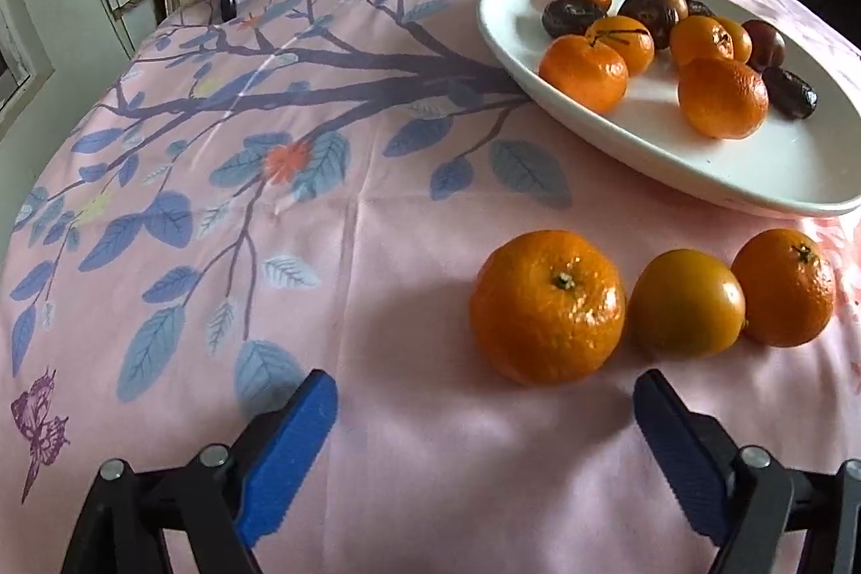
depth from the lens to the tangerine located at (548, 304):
3.9 inches.
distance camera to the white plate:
6.7 inches.
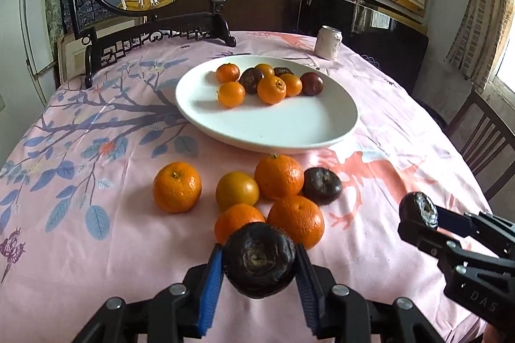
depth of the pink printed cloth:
6.2 inches.
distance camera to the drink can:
17.4 inches.
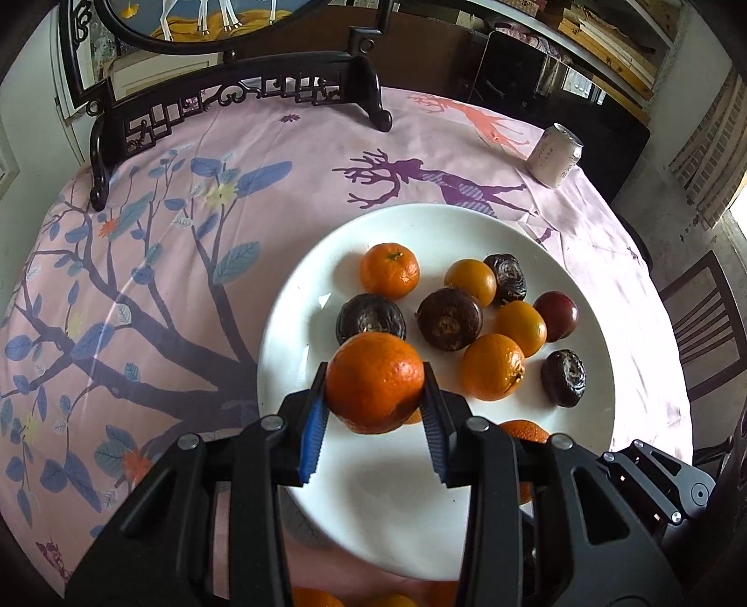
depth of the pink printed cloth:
6.0 inches.
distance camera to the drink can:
11.9 inches.
